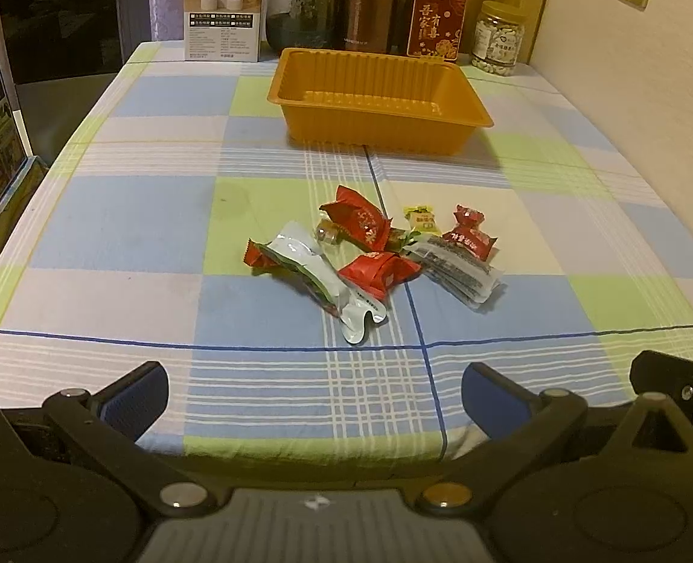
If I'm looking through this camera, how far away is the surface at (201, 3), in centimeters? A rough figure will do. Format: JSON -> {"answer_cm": 62}
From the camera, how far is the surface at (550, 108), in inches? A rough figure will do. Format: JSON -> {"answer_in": 29}
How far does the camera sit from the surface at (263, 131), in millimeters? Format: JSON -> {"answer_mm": 552}
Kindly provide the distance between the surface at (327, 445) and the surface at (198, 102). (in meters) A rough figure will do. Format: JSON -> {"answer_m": 0.52}
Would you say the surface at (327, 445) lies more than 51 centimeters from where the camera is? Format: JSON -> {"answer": false}
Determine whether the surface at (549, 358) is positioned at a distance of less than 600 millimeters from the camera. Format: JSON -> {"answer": true}
